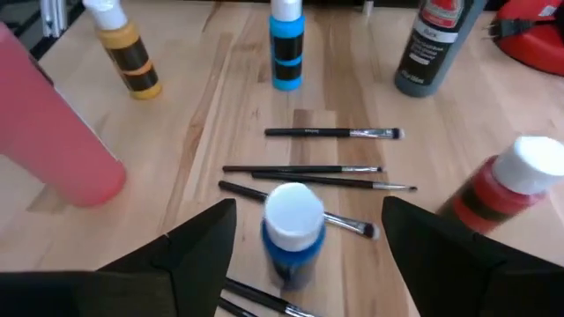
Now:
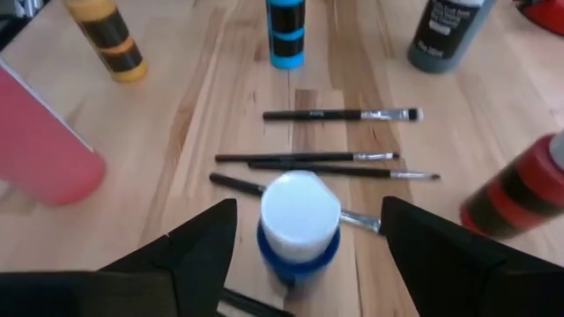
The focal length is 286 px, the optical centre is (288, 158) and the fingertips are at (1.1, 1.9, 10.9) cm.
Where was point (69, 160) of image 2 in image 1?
[99, 167]
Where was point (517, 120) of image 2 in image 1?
[486, 141]
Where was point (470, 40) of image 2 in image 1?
[446, 70]
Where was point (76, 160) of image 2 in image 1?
[104, 167]
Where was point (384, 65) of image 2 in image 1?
[373, 88]
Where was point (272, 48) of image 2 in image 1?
[274, 73]
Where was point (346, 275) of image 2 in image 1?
[333, 268]
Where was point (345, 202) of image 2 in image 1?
[333, 208]
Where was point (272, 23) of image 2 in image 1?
[275, 51]
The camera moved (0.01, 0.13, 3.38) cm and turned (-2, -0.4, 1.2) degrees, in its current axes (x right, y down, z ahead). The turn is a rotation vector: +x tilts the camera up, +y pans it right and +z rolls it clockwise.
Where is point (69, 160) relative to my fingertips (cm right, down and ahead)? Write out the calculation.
Same point in image 1: (99, 167)
Lens distortion: small
Without the rotation = (99, 167) rotated by (2, 0.4, -1.2) degrees = (102, 161)
Parallax in x = 102 - 69 = 33 px
Pixels from centre = 102 - 288 = -186 px
Depth = (focal length * move right - pixels from centre * move ahead) / parallax = (286 * 0.01 - (-186) * 3.38) / 33 = (2.86 - (-628.68)) / 33 = 631.54 / 33 = 19.1 cm
Right of the camera ~ -14.8 cm
Down from the camera ~ 0.1 cm
From the fingertips = (right, down, depth) - fingertips = (-14.8, 0.1, 19.1) - (1.1, 1.9, 10.9) = (-15.9, -1.8, 8.2) cm
Between the fingers? no
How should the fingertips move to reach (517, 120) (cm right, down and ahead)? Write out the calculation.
Same point in image 1: (486, 141)
Lens distortion: small
Without the rotation = (486, 141) rotated by (2, 0.4, -1.2) degrees = (489, 127)
Parallax in x = 489 - 517 = -28 px
Pixels from centre = 489 - 288 = 201 px
Depth = (focal length * move right - pixels from centre * move ahead) / parallax = (286 * 0.01 - 201 * 3.38) / (-28) = (2.86 - 679.38) / (-28) = -676.52 / (-28) = 24.2 cm
Right of the camera ~ 19.7 cm
Down from the camera ~ -3.3 cm
From the fingertips = (right, down, depth) - fingertips = (19.7, -3.3, 24.2) - (1.1, 1.9, 10.9) = (18.6, -5.2, 13.3) cm
Between the fingers? no
